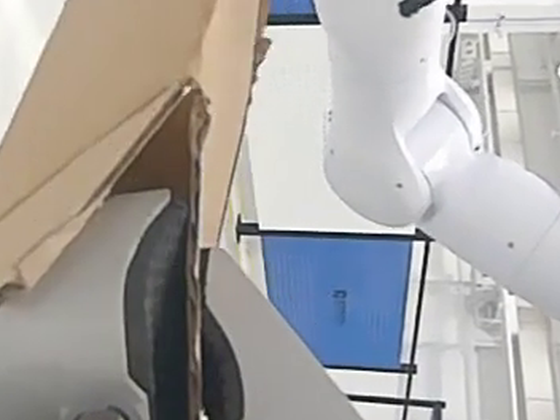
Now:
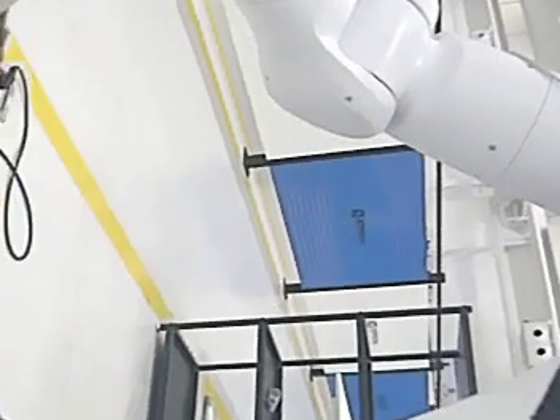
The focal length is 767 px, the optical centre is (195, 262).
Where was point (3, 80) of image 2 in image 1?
hidden
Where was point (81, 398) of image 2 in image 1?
out of view
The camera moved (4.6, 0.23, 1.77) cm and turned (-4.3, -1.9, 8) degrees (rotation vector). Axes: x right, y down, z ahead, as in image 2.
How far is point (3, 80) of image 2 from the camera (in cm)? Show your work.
Same point in image 1: hidden, so can't triangulate
Depth ≈ 181.0 cm
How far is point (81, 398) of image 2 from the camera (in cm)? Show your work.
Same point in image 1: out of view, so can't triangulate
Depth ≈ 213.1 cm
